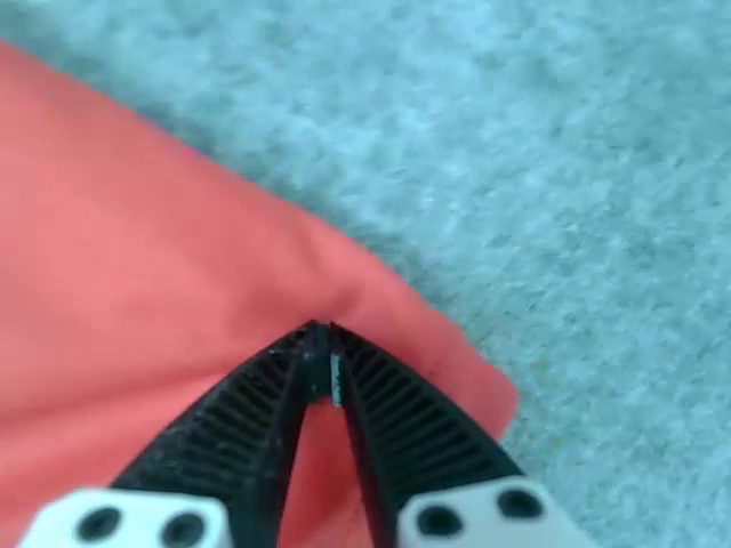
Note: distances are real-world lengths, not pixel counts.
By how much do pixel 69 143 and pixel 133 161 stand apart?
1.3cm

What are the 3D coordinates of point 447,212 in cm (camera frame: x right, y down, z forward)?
(2.2, -1.3, 12.7)

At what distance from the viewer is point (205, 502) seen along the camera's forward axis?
2.95 inches

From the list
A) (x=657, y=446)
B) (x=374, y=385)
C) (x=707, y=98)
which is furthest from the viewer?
(x=657, y=446)

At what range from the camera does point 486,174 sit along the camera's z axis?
0.13 meters

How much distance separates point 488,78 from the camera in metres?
0.12

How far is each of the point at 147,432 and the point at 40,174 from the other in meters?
0.06

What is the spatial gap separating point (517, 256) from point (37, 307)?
11.3cm

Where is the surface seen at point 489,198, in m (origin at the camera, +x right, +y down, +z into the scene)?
(0.032, -0.017, 0.127)

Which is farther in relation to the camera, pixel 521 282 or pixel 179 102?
pixel 521 282

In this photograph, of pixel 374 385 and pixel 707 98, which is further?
pixel 707 98

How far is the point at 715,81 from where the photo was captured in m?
0.13

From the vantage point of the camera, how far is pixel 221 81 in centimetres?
11.1

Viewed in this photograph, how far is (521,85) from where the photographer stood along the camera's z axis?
0.12m

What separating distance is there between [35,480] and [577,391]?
0.14 meters

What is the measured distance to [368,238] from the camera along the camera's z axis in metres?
0.12

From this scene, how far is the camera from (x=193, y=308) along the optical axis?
11.8 centimetres

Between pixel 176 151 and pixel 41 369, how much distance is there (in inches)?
2.26

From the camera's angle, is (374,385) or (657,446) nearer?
(374,385)

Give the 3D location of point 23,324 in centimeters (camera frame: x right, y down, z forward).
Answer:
(-7.3, 1.3, 11.3)

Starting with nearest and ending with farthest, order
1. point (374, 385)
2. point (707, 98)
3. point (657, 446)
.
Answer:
point (374, 385), point (707, 98), point (657, 446)

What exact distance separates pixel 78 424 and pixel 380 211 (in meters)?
0.09

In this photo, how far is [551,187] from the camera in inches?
5.08
